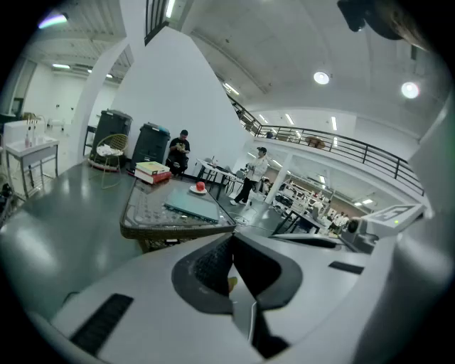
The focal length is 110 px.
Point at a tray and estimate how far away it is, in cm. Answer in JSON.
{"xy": [192, 206], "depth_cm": 63.5}
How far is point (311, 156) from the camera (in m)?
3.299
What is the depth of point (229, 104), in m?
2.861
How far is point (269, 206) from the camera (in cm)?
401.2
